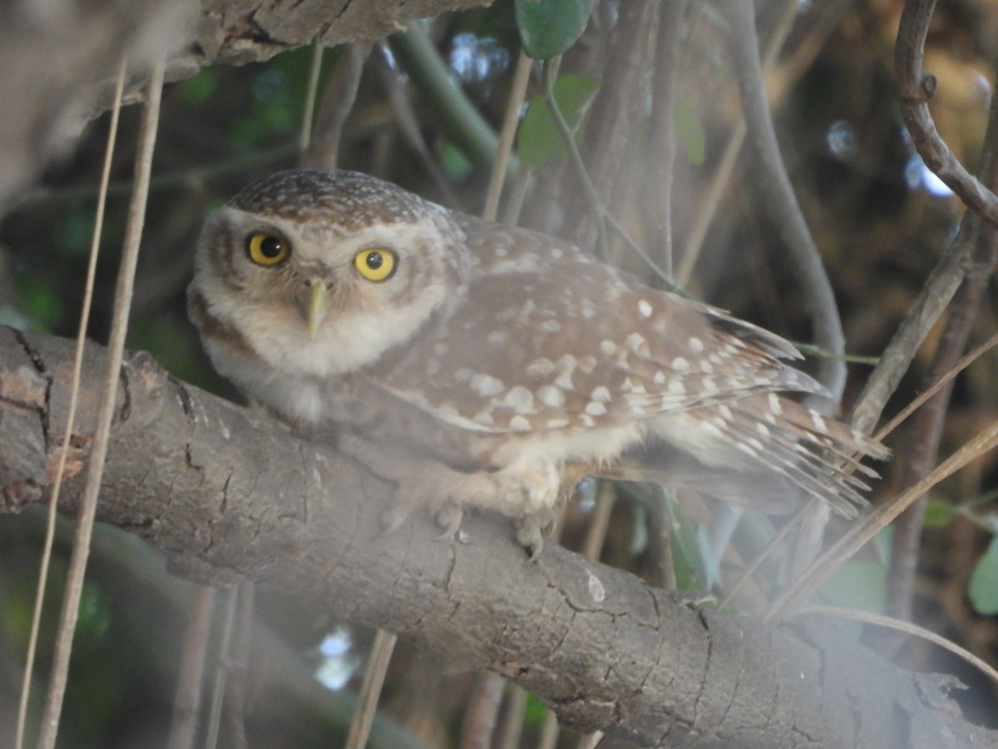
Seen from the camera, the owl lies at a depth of 43.9 centimetres.
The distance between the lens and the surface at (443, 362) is 43.6 centimetres.
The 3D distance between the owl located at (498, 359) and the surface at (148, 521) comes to 12.1 centimetres.
